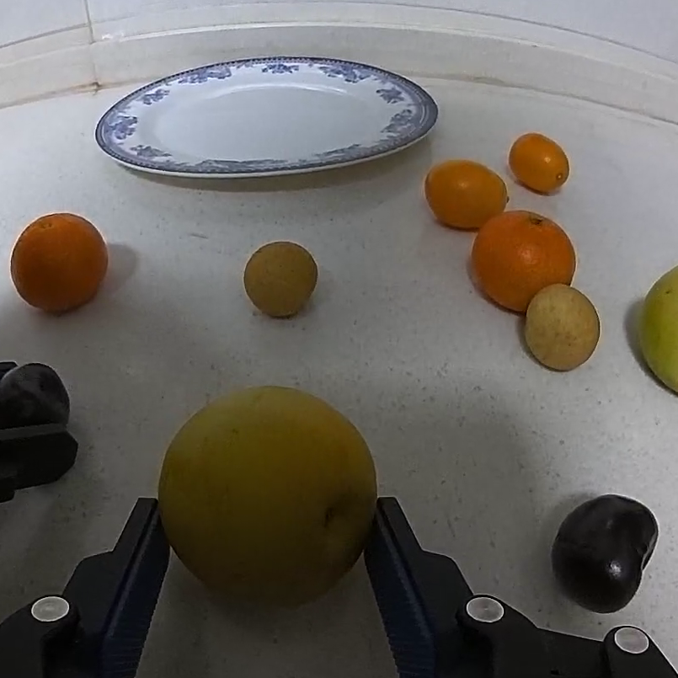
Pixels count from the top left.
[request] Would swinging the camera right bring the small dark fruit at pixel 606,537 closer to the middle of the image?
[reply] Yes
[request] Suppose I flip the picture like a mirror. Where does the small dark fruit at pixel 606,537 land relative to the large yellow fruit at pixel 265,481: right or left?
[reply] Left
